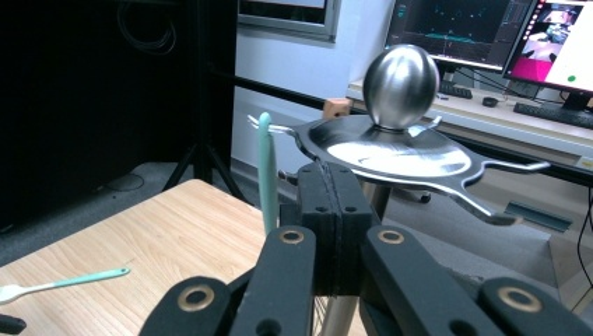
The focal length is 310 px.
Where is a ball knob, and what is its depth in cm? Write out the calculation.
Position in the image: (400, 86)
Endpoints: (380, 124), (418, 48)
Apparent size = √((418 − 380)² + (124 − 48)²) = 85 px
True size ≈ 3.4 cm
Distance = focal length × true size / apparent size = 310 × 3.4 / 85 = 12.4 cm
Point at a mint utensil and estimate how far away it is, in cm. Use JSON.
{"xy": [17, 293], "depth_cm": 47.4}
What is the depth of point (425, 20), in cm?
149.9
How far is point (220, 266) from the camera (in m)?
0.566
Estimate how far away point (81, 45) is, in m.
1.203
